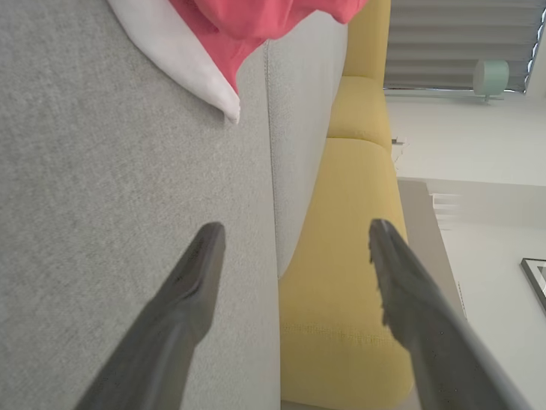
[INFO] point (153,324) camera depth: 0.07 meters
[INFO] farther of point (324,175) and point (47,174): Point (324,175)
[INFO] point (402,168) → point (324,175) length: 0.93 meters
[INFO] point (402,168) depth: 2.11 meters
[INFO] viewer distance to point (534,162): 2.10 meters
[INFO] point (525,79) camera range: 3.33 meters
